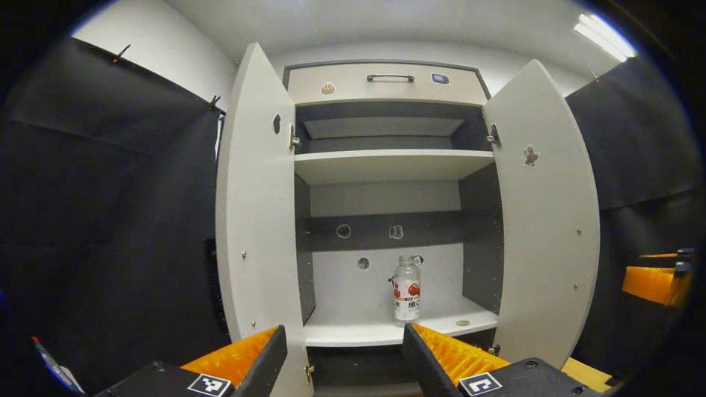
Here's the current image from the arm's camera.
1. Given the surface at (352, 143) and the surface at (550, 256), return the one farther from the camera. Answer in a sentence.
I'd go with the surface at (352, 143).
2. Given the surface at (185, 279) and the surface at (540, 188), return the one farther from the camera. Answer in a sentence.
I'd go with the surface at (185, 279).
3. Given the surface at (441, 157) and the surface at (556, 262), return the one farther from the camera. Answer in a sentence.
I'd go with the surface at (441, 157).
